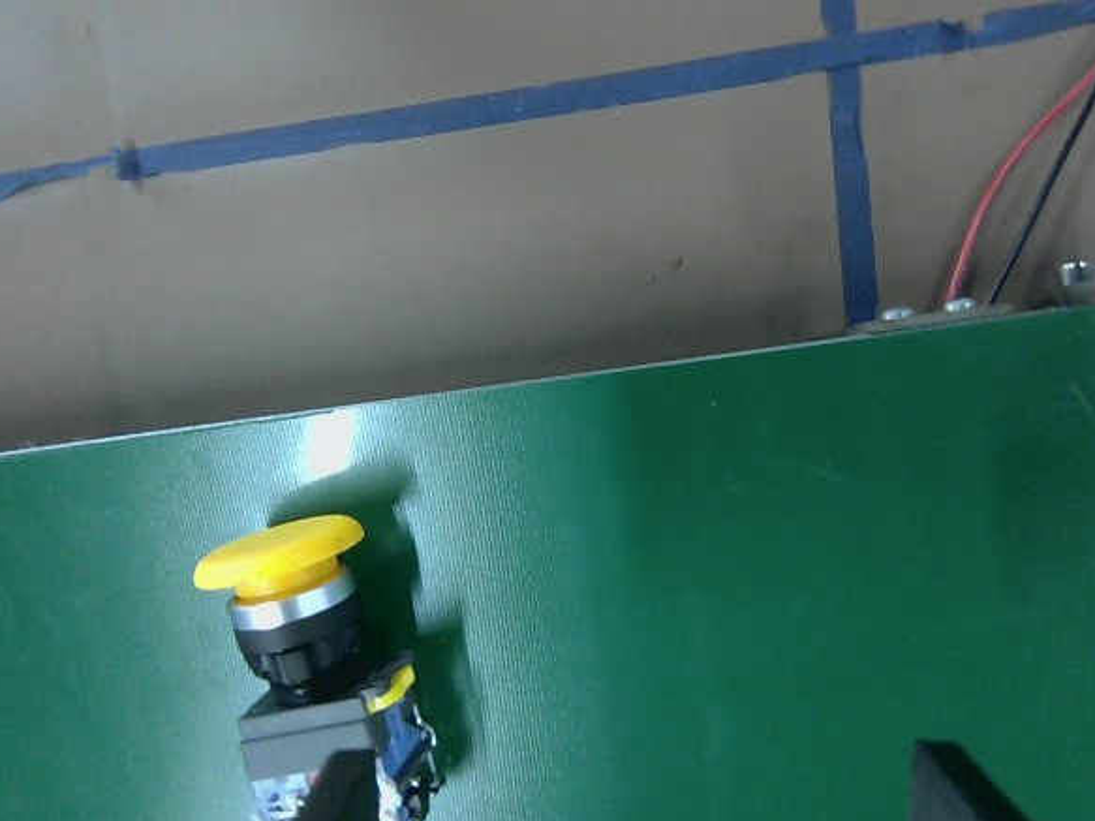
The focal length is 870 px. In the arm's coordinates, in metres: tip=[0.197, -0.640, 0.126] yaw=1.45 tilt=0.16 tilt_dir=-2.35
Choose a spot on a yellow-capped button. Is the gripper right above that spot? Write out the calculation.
Yellow-capped button: at (290, 558)
Where the gripper would land: (652, 678)
Gap right in the image ~ -0.083 m
Gap up in the image ~ 0.033 m
Image right, in the arm's axes = (cos(yaw), sin(yaw)) = (cos(1.45), sin(1.45)) = (0.121, 0.993)
Image up, in the arm's axes = (-sin(yaw), cos(yaw)) = (-0.993, 0.121)
Move = gap right * image right + gap up * image up = -0.083 * (0.121, 0.993) + 0.033 * (-0.993, 0.121) = (-0.043, -0.078) m
Goal = tip + move = (0.197, -0.640) + (-0.043, -0.078) = (0.154, -0.718) m
Length of the move = sqrt((-0.043)**2 + (-0.078)**2) = 0.089 m
Lined up (within 0.02 m)? 0.089 >= 0.02, so no
